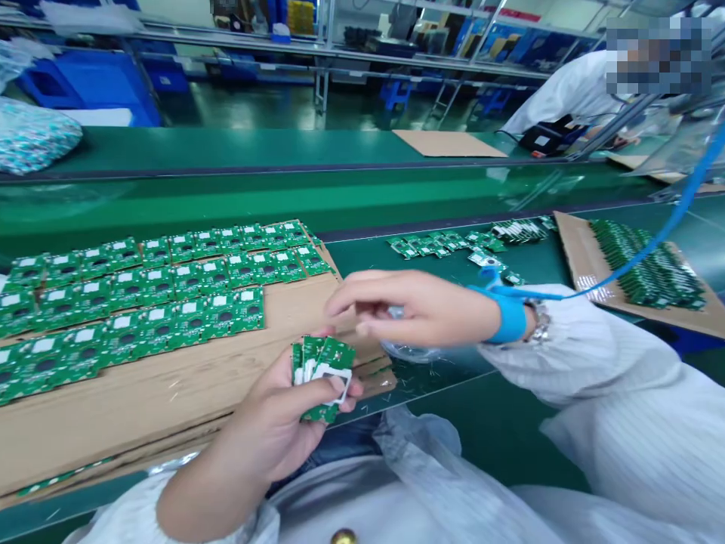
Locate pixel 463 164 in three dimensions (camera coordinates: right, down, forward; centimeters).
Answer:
(34.0, -48.8, 85.8)

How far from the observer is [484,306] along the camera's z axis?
164 mm

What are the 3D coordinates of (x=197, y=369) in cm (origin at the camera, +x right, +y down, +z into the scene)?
(-16.3, 12.7, 21.8)

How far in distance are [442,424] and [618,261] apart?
59.8 centimetres

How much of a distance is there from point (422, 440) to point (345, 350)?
0.225m

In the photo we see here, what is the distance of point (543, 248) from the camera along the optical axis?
59.4 cm

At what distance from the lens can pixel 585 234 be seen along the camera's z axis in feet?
2.147

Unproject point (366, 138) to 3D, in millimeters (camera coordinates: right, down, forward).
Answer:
(41, -3099, 4207)

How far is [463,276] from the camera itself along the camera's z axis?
47.5cm

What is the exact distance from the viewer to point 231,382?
0.707ft

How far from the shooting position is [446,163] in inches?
33.54

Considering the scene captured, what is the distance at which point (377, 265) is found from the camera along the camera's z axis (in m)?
0.449

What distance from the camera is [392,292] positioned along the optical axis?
15.9cm

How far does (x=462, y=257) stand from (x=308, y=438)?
0.459 m

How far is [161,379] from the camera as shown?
0.206 meters

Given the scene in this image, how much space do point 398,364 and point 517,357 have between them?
0.174 m
